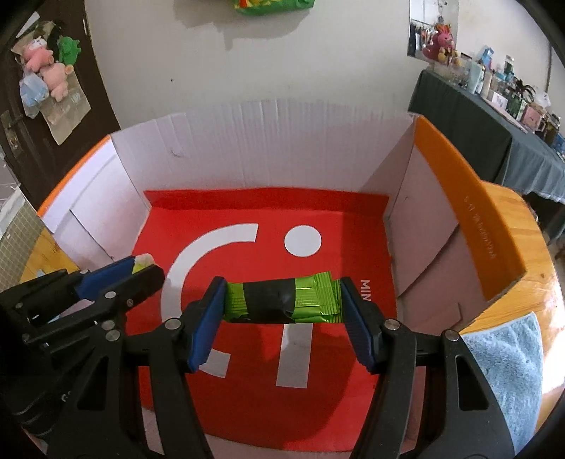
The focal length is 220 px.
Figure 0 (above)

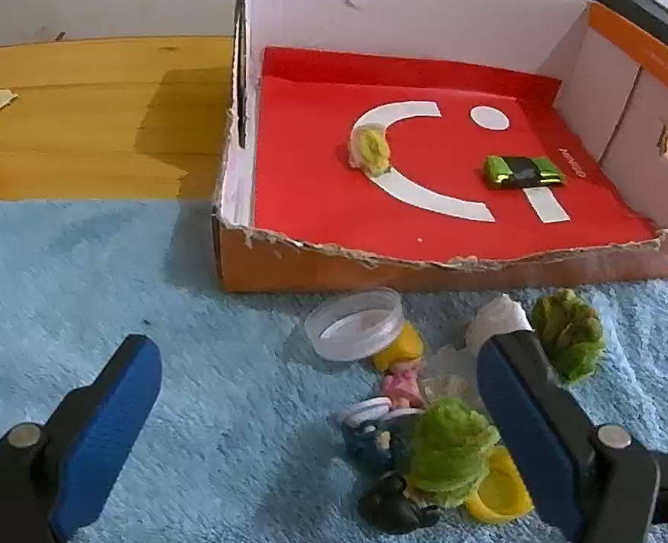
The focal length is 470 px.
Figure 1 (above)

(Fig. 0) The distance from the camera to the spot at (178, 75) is 87.0cm.
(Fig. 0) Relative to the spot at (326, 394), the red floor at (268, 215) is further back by 10.2cm.
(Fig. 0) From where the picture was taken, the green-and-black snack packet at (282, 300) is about 10.3cm away.
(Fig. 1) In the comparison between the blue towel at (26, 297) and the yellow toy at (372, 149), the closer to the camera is the blue towel.
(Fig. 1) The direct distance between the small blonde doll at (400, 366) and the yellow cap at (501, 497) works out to 6.8cm.
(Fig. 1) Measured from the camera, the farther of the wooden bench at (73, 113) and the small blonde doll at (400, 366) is the wooden bench.
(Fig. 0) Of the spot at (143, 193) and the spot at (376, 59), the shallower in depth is the spot at (143, 193).
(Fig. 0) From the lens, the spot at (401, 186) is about 16.4cm away.
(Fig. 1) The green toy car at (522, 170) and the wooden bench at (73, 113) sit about 32.7cm from each other.
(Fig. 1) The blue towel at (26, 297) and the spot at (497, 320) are 21.3cm apart.
